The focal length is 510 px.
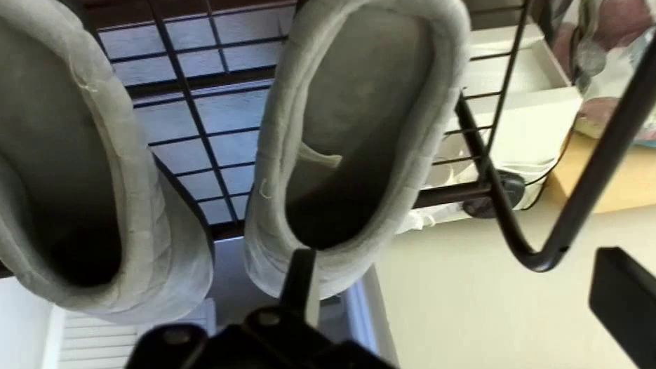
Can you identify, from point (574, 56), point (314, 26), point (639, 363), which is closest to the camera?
point (639, 363)

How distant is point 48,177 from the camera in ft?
0.913

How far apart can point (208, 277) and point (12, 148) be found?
0.141m

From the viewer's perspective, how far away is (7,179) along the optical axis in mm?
261

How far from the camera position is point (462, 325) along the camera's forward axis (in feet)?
3.443

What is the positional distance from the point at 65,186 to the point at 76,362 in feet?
4.757

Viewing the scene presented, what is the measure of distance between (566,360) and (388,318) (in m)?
0.364

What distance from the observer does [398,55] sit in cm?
23.9

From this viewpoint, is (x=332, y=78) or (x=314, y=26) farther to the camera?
(x=332, y=78)

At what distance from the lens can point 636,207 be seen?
43.82 inches

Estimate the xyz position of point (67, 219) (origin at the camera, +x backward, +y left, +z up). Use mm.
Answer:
(-297, 145, -20)

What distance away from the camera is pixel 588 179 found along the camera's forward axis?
0.241 metres

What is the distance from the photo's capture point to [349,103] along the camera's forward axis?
26.0 cm

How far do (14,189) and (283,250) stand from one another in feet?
0.447

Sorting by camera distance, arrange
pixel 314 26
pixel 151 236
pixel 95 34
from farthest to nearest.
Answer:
pixel 151 236
pixel 95 34
pixel 314 26

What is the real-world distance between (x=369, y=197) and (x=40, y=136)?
17.2 centimetres

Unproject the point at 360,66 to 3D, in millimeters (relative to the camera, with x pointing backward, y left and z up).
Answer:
(-244, -15, 55)

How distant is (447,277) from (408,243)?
0.116m

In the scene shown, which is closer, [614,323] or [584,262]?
[614,323]

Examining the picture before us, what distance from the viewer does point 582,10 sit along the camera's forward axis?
1045 mm

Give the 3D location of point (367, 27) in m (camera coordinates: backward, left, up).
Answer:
(-0.227, -0.017, 0.069)

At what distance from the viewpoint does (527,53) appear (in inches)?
40.94
